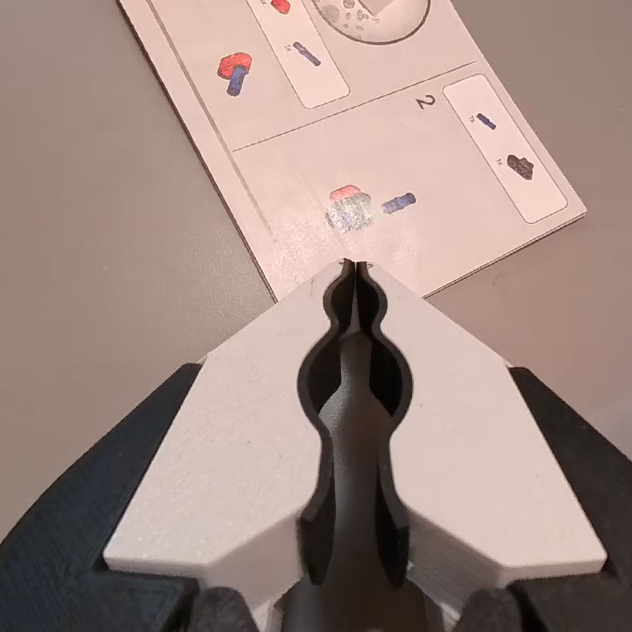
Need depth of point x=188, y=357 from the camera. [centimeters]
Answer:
14.6 centimeters
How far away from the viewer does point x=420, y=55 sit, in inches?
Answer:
7.0 inches
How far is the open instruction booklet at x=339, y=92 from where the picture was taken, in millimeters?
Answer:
171 millimeters
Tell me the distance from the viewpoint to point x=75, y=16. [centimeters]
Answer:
17.1 centimeters
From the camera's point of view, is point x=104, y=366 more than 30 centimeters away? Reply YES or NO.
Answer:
NO
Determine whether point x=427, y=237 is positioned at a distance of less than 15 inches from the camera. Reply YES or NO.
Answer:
YES
